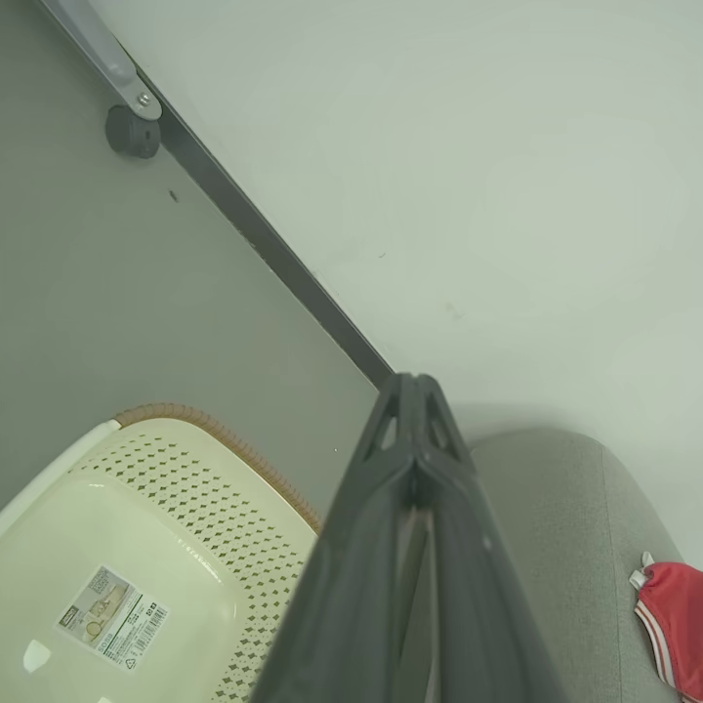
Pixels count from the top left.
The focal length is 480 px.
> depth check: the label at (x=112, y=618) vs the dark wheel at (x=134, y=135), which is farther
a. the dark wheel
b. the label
a
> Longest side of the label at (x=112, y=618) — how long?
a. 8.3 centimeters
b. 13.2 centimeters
a
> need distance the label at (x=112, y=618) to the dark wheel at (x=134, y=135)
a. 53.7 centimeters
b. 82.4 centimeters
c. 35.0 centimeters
a
